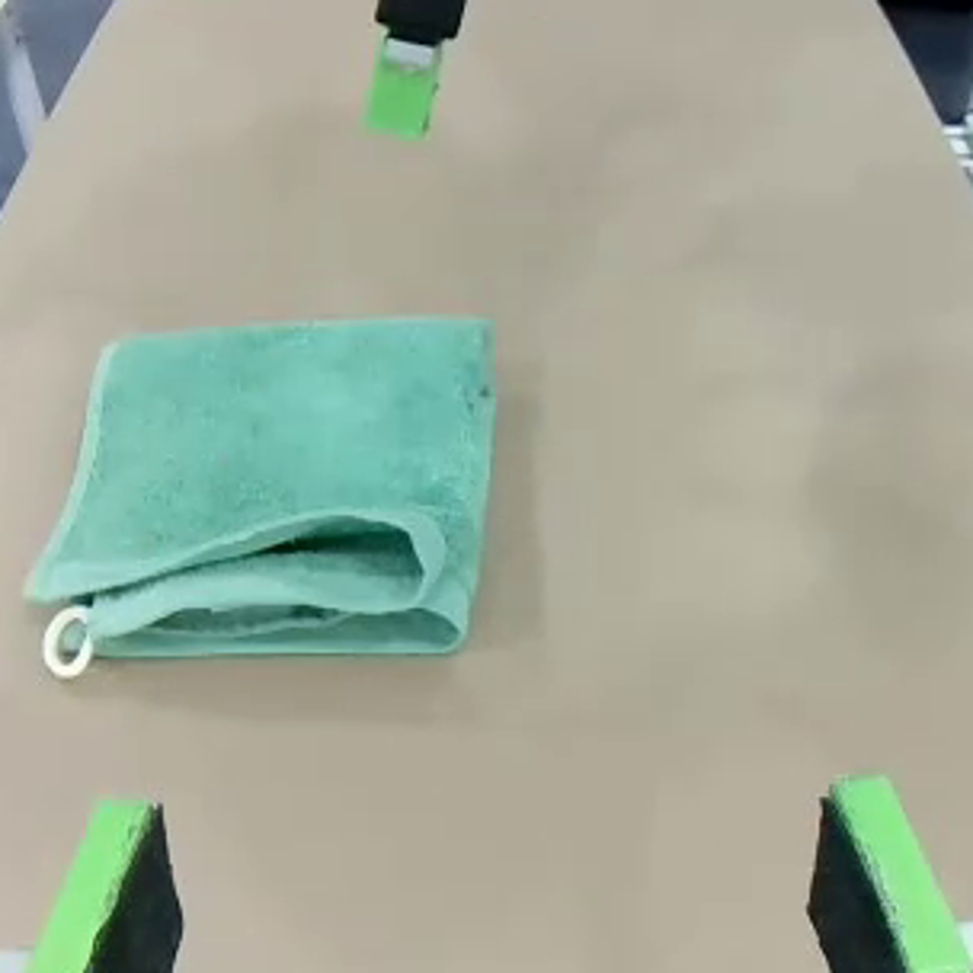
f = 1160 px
the mint-green towel at x=280, y=497 span across: 19.4 cm
